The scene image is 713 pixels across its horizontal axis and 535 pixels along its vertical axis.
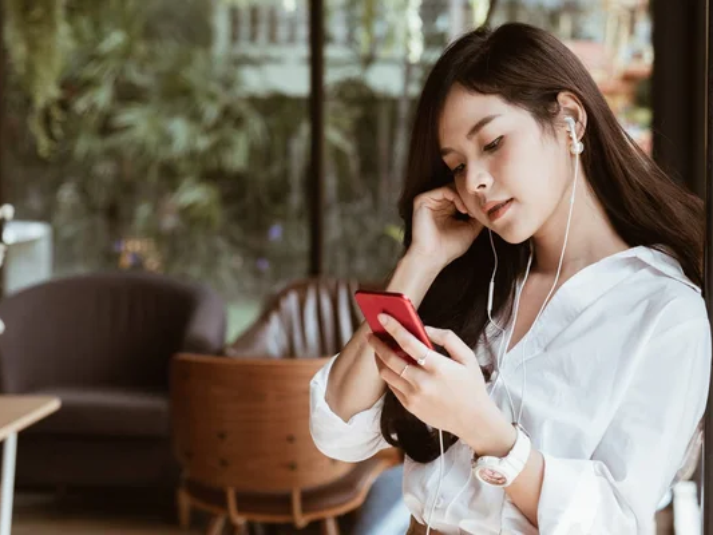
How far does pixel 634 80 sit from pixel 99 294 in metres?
2.70

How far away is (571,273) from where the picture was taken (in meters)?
1.59

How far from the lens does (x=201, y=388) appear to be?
3254 millimetres

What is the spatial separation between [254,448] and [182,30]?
2.61 metres

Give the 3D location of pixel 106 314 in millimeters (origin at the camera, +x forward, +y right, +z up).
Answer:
(4823, -1179, -224)

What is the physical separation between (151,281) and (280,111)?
1.05 meters

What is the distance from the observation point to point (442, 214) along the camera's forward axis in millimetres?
1772

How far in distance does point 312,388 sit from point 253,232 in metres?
3.49

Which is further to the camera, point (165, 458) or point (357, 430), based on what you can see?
point (165, 458)

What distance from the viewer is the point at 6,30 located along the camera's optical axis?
16.8 feet

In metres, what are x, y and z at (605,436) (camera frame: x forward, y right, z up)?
(1.37, 0.33, -0.23)

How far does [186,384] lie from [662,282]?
211 cm

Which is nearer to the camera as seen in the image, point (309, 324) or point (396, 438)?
point (396, 438)

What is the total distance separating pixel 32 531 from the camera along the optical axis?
4.20 metres

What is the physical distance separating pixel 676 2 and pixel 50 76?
298 cm

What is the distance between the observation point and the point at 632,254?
1.51m

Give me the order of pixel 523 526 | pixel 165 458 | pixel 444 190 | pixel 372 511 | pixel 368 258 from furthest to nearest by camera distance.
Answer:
1. pixel 368 258
2. pixel 165 458
3. pixel 372 511
4. pixel 444 190
5. pixel 523 526

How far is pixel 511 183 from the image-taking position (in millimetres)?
1476

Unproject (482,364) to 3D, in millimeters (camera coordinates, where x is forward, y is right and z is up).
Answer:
(1610, 197, -152)

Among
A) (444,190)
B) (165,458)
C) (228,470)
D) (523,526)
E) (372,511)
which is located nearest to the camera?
(523,526)

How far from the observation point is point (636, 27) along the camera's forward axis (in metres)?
4.76

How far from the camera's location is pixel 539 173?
58.5 inches

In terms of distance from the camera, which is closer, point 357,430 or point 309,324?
point 357,430
